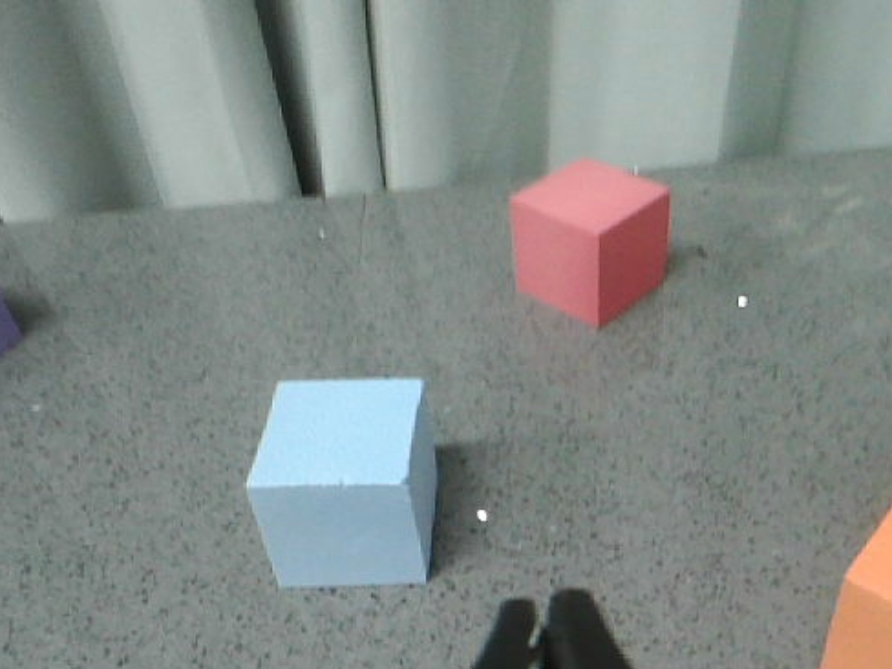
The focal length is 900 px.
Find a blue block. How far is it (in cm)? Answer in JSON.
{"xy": [340, 485], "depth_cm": 32.4}
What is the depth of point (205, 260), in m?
0.548
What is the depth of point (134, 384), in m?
0.464
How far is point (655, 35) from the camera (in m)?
0.579
